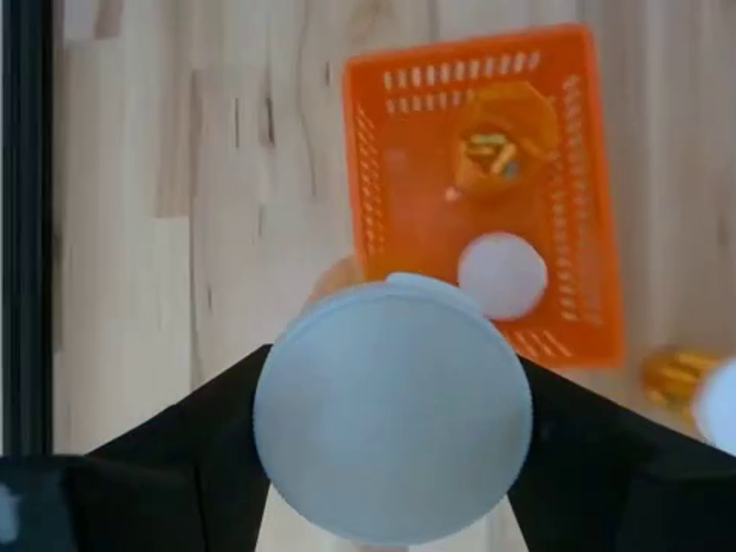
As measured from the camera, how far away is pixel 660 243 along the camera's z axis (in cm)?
27.2

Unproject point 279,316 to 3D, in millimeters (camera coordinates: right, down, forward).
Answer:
(-52, 24, 290)

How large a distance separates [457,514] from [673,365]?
22.8 cm

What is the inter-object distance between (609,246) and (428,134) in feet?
0.377

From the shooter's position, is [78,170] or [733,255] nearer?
[733,255]

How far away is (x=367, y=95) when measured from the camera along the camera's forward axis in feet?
0.816

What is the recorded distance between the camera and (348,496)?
0.081m

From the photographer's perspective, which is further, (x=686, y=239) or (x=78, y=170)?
(x=78, y=170)

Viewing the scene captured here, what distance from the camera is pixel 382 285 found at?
7.8cm

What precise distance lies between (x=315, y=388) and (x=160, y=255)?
9.88 inches

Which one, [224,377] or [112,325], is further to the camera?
[112,325]

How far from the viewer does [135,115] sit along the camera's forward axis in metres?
0.302

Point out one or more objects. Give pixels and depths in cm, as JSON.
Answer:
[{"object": "white-capped bottle", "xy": [391, 407], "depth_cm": 7.9}, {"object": "basket", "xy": [373, 183], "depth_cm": 26.3}]

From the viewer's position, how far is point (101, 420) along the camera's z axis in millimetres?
299

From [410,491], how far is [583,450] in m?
0.028

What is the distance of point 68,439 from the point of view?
0.987 ft

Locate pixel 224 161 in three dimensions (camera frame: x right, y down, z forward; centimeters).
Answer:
(-8.7, -6.9, 29.6)

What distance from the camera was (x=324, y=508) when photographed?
0.082m
